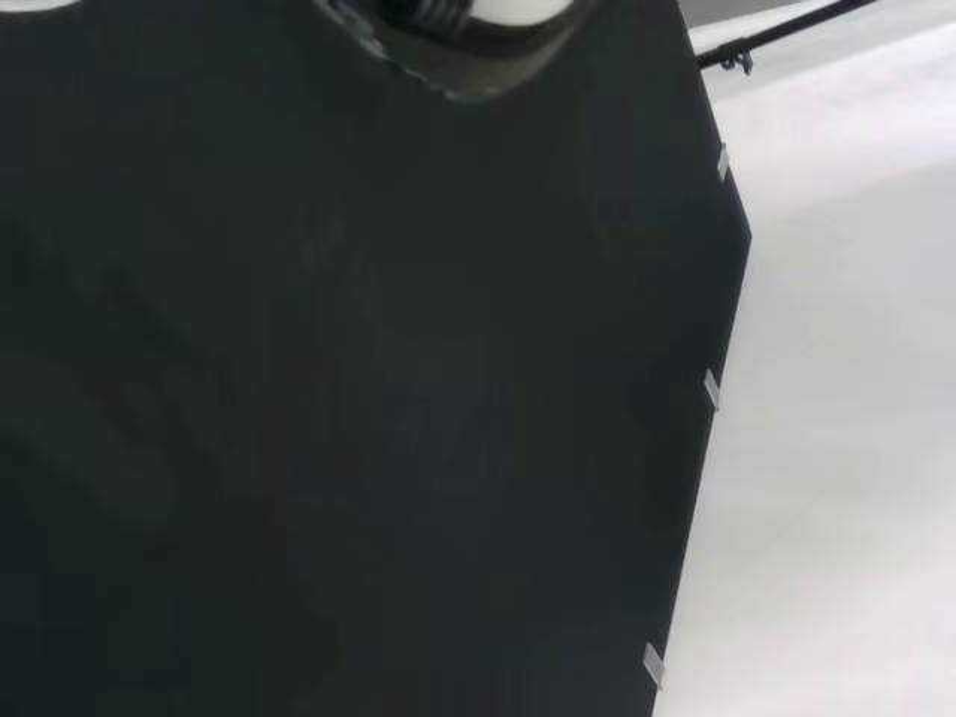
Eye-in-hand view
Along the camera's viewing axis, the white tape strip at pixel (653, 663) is 0.748 m out.
